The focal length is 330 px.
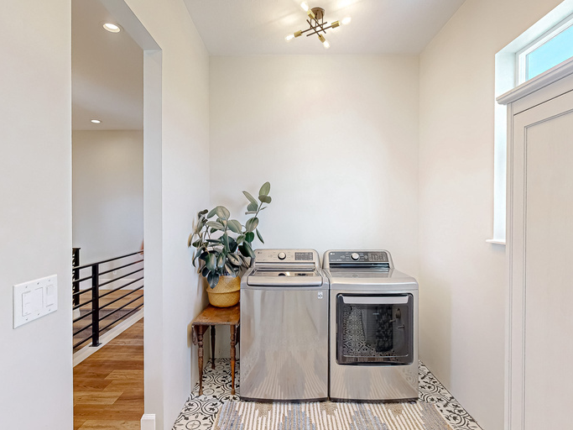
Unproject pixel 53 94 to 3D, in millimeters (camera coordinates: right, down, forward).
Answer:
(-675, -348, 948)

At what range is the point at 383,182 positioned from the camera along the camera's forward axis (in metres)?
2.86

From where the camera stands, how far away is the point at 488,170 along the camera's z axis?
1.91 m

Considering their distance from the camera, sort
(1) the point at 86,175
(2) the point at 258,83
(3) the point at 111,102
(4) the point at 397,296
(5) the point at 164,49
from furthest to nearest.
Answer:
(1) the point at 86,175
(3) the point at 111,102
(2) the point at 258,83
(4) the point at 397,296
(5) the point at 164,49

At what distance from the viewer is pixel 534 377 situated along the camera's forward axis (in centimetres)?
91

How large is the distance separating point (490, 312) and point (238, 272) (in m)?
1.65

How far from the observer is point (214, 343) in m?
2.73

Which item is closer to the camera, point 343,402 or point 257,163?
point 343,402

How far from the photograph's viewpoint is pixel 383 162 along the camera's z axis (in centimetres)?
285

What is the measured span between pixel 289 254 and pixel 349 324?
0.79 meters

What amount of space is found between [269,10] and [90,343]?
11.2ft

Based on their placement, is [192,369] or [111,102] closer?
[192,369]

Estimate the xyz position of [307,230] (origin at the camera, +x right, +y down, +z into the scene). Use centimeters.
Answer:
(18, 14, 286)

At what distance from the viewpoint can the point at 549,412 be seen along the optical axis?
858mm

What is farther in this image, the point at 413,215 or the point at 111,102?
the point at 111,102

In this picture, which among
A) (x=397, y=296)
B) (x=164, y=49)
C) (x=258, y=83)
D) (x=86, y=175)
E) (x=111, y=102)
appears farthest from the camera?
(x=86, y=175)

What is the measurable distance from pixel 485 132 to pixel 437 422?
1.76 metres

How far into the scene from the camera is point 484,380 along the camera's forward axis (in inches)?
75.5

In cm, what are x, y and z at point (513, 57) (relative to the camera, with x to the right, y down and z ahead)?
(127, -88, 184)

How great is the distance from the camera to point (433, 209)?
2.60m

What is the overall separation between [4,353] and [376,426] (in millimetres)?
1940

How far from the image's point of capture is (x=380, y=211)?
2.86m

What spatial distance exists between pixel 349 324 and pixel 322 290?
30 cm
